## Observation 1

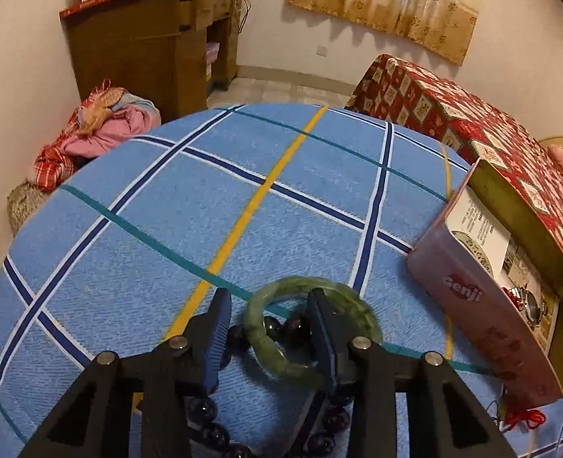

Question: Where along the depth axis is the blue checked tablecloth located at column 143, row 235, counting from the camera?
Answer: That's 131 millimetres.

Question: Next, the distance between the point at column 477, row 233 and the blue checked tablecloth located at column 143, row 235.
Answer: Around 271 millimetres.

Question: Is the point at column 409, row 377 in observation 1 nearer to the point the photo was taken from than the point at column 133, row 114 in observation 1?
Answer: Yes

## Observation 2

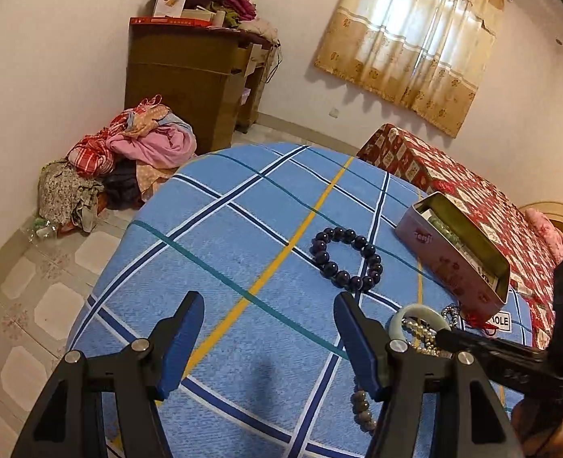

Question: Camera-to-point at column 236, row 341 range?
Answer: 146 millimetres or so.

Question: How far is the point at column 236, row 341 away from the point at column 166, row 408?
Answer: About 64 millimetres.

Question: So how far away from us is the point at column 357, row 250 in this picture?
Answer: Its depth is about 270 millimetres.

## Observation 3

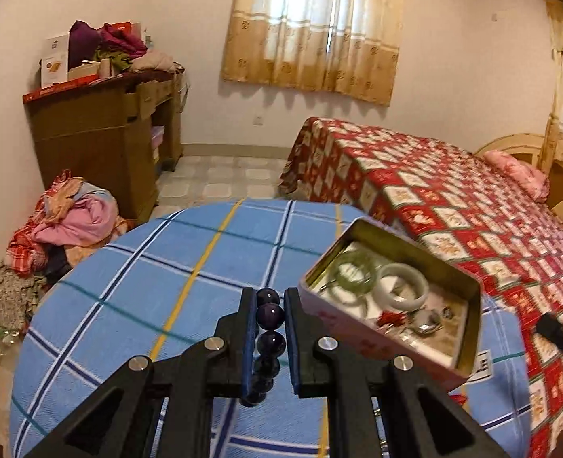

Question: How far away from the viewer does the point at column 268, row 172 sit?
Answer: Estimated at 1952 millimetres.

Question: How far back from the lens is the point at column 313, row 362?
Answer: Roughly 70 millimetres from the viewpoint.

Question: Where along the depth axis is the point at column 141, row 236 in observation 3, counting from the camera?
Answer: Looks like 286 millimetres.

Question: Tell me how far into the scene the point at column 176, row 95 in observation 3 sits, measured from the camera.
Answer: The depth is 1531 millimetres.

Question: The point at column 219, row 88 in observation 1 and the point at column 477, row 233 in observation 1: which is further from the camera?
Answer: The more distant is the point at column 219, row 88 in observation 1.

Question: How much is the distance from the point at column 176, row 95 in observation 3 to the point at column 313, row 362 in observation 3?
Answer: 1947 millimetres

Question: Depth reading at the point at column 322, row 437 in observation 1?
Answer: It's about 83 millimetres away.

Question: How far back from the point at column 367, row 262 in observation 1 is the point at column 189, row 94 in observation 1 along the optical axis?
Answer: Close to 794 millimetres.

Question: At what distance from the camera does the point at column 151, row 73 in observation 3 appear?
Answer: Maybe 967 millimetres.

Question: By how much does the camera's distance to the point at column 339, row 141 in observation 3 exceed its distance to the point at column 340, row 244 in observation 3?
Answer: 578 millimetres farther.

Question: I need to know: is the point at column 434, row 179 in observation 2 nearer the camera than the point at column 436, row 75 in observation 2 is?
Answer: Yes

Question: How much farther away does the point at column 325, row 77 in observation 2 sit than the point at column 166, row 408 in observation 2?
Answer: About 1750 millimetres further away.

